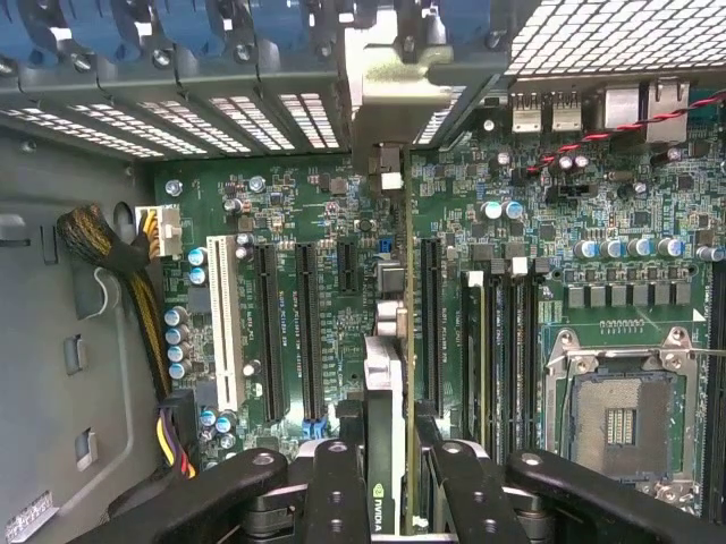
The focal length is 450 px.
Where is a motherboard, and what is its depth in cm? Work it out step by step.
Location: (563, 278)
Endpoints: (170, 343), (711, 315)
Size in the image = sqrt((711 - 170)^2 + (343 - 315)^2) = 542 px
True size ≈ 27.2 cm
Distance = focal length * true size / size in the image = 450 * 27.2 / 542 = 22.6 cm
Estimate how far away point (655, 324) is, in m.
0.223
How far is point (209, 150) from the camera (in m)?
0.200
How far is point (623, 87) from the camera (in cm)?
18.5
